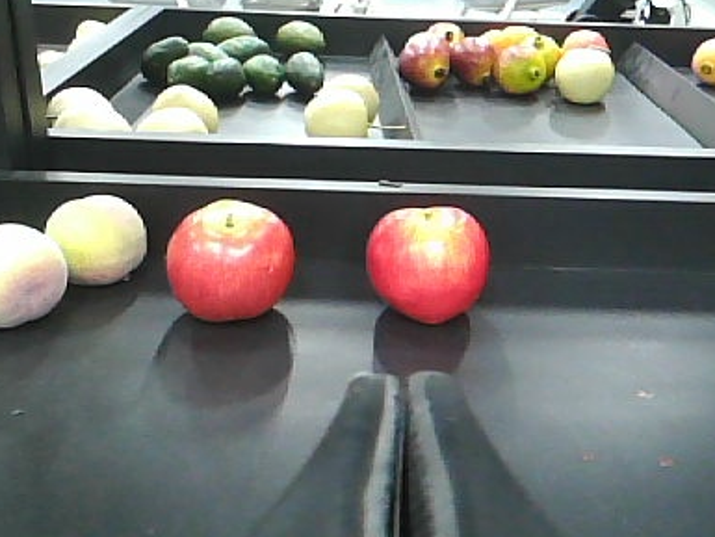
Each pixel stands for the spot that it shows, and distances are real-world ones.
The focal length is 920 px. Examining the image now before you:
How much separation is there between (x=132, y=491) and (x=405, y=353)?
0.747 ft

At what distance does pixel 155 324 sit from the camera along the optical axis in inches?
28.66

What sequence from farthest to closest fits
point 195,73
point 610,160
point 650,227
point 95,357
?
1. point 195,73
2. point 610,160
3. point 650,227
4. point 95,357

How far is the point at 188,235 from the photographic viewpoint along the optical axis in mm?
705

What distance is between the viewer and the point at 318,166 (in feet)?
3.002

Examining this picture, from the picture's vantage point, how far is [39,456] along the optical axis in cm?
58.0

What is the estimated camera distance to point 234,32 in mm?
1485

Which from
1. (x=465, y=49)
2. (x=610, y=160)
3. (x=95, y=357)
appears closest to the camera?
(x=95, y=357)

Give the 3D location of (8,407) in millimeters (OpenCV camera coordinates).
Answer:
(-228, 90, 624)

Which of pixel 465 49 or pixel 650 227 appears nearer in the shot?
pixel 650 227

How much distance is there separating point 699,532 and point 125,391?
377mm

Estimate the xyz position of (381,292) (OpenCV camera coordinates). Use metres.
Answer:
(0.019, 0.019, 0.728)

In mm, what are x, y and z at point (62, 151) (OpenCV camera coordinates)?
(-287, -115, 910)

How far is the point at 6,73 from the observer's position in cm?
82.3

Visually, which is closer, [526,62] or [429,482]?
[429,482]

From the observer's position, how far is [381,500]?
0.088m

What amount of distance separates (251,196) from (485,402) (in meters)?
0.298

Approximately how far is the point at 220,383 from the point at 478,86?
2.848ft

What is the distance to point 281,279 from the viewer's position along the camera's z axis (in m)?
0.723

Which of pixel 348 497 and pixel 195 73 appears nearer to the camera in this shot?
pixel 348 497

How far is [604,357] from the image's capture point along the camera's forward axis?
0.691 meters

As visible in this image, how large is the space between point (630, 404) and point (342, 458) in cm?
57.8

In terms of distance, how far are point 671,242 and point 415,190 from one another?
236mm
